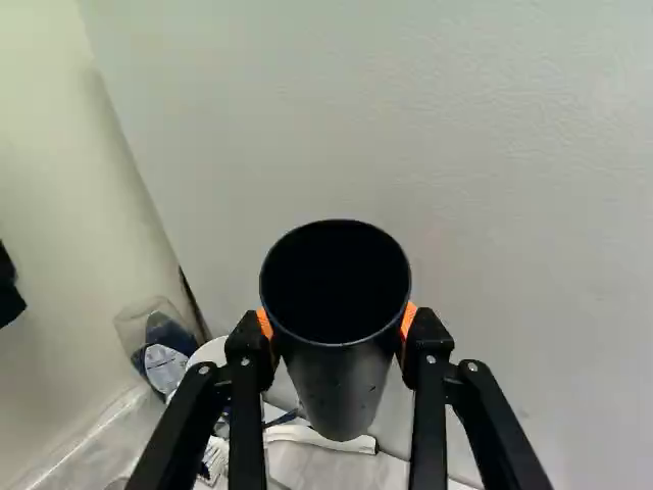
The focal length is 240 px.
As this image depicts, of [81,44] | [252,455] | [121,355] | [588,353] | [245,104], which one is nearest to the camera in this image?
[252,455]

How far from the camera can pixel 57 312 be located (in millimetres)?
321

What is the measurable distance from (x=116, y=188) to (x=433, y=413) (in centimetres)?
49.2

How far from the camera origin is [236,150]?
25.7 centimetres

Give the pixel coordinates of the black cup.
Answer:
[343,388]

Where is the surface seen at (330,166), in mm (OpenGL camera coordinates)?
(-6, 79, -220)

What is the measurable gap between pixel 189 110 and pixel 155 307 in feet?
0.97

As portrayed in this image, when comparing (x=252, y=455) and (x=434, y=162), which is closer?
(x=252, y=455)

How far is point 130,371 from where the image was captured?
40.5 centimetres

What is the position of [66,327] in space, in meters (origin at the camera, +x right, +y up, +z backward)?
(-0.379, -0.102, -0.331)

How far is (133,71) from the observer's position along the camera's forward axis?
0.905 ft

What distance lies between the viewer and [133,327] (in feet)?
1.21

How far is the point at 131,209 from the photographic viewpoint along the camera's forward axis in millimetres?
388

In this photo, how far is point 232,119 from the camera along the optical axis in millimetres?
244

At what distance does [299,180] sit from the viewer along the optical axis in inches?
9.40

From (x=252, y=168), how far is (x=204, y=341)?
15.31 inches

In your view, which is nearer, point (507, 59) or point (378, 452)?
point (507, 59)

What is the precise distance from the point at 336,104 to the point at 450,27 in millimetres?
88
